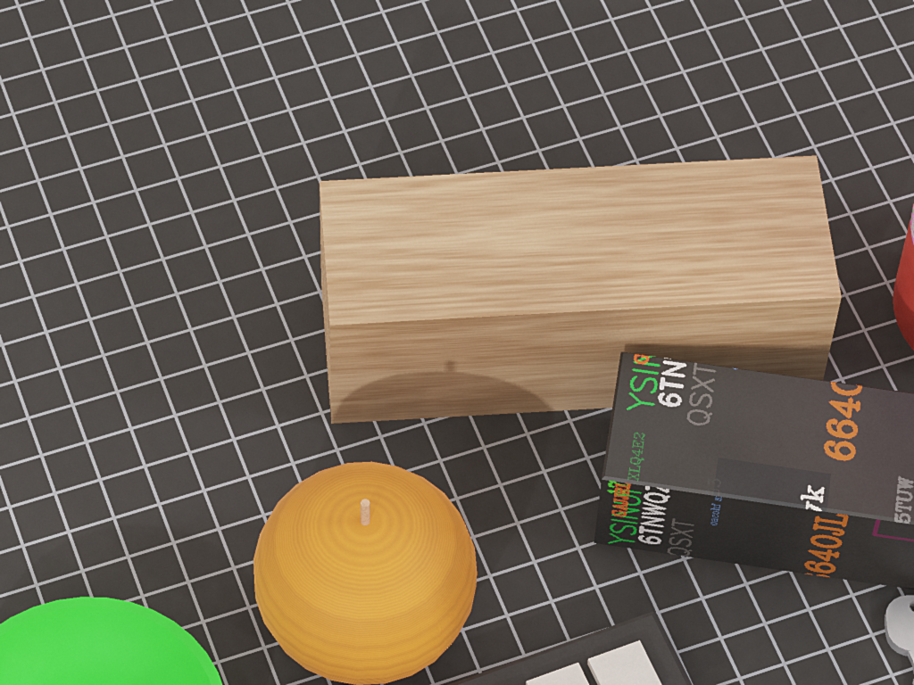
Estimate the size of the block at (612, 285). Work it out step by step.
True size: about 15.0 cm
Opposite edges: (323, 302), (836, 273)
Size in the image = sqrt((836 - 323)^2 + (302 - 273)^2) = 514 px
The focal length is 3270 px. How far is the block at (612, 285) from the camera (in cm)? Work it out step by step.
Depth = focal length * true size / size in the image = 3270 * 15.0 / 514 = 95.4 cm
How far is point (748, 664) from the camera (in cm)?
94.5
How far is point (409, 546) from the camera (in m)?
0.899
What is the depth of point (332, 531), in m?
0.900
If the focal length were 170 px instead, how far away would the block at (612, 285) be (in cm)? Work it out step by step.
Depth = focal length * true size / size in the image = 170 * 15.0 / 514 = 5.0 cm
